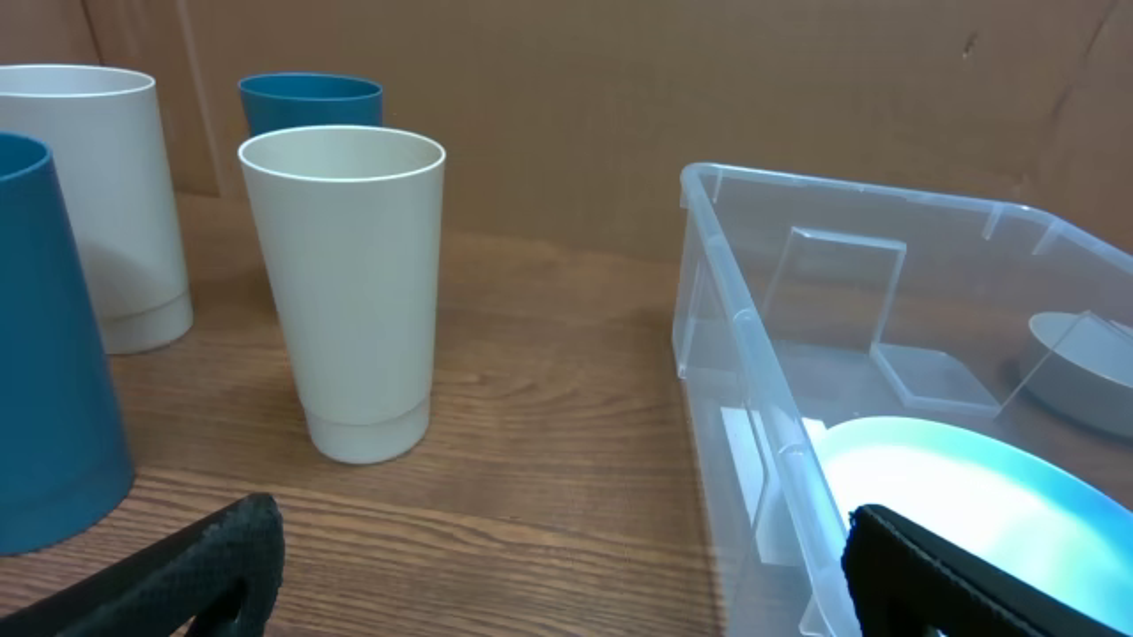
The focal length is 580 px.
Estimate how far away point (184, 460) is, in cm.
31.0
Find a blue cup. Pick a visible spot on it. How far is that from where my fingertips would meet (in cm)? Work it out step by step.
Where the fingertips would meet: pixel (563, 523), depth: about 9.5 cm
Blue cup: pixel (277, 112), depth: about 34.7 cm
Ahead = object depth - fingertip depth = 34.7 - 9.5 = 25.2 cm
Right of the fingertips: about -17.6 cm
Down from the fingertips: about -16.0 cm
Total distance = sqrt(ahead^2 + right^2 + down^2) = sqrt(25.2^2 + (-17.6)^2 + (-16.0)^2) = 34.7 cm
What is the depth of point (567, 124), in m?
0.556
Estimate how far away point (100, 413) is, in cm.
26.1
